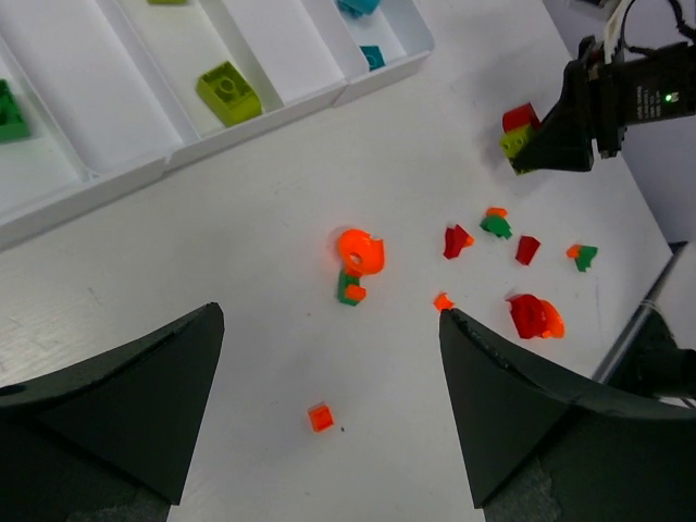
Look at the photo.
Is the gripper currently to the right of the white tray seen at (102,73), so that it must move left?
Yep.

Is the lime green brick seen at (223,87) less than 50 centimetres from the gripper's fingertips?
Yep.

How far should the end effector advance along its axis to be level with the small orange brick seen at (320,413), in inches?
1.8

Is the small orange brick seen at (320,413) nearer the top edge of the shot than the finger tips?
Nope.

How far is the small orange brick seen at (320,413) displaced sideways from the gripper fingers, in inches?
0.6 to the left

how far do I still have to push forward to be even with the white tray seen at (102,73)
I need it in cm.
22.9

